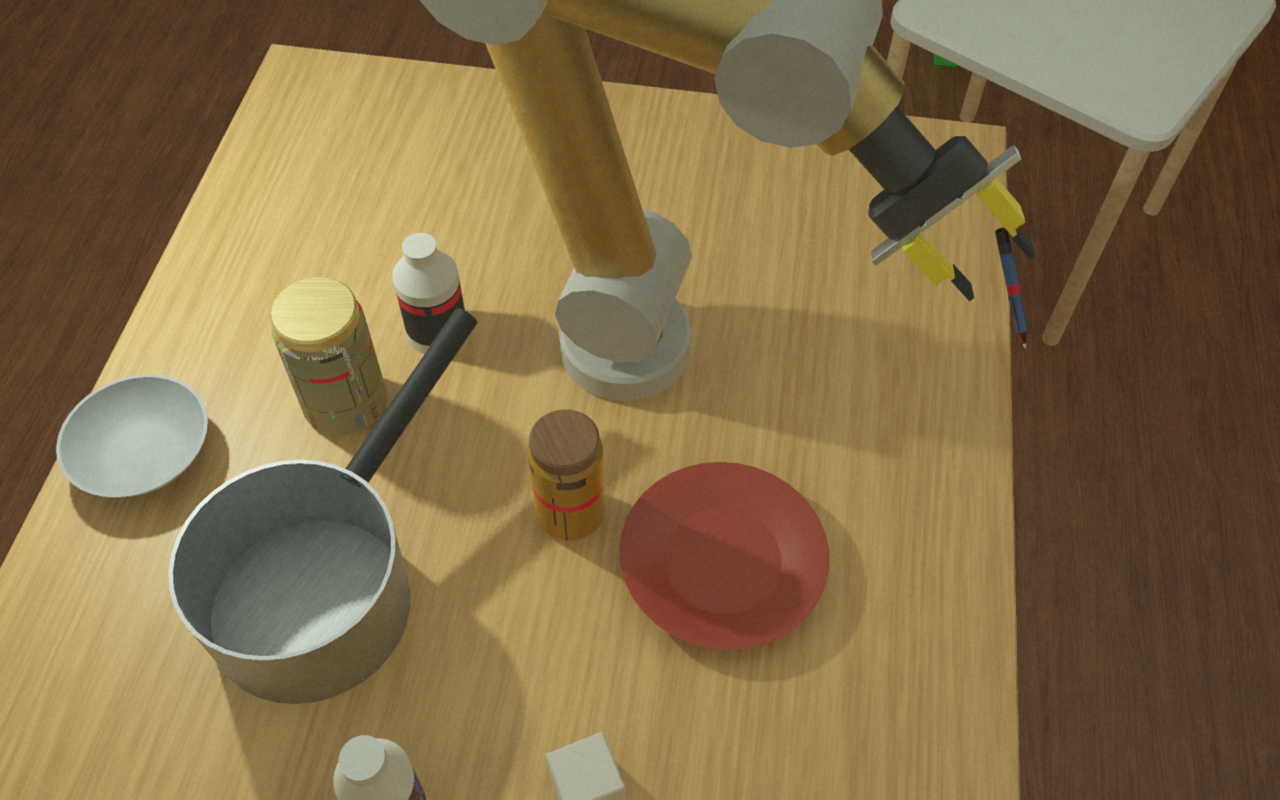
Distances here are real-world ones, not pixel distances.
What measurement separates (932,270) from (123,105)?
1.907 m

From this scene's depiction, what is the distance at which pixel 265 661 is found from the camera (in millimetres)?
863

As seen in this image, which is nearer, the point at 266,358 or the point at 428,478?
the point at 428,478

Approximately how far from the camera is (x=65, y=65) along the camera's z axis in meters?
2.356

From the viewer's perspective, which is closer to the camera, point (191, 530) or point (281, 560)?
point (191, 530)

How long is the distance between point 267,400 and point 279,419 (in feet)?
0.085

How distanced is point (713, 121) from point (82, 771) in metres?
0.882

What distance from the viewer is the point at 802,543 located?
101.0 cm

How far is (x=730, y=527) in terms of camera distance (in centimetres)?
102.8

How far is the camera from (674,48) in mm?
810

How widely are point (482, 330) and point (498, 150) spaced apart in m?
0.248

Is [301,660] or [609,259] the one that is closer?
[301,660]

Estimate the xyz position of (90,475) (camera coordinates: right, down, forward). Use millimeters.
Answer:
(-480, 66, 1043)

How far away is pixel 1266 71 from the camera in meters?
2.367

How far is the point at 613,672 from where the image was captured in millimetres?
957

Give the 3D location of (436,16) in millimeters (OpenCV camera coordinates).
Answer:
(-139, -261, 813)

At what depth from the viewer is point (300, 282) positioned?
1006 mm
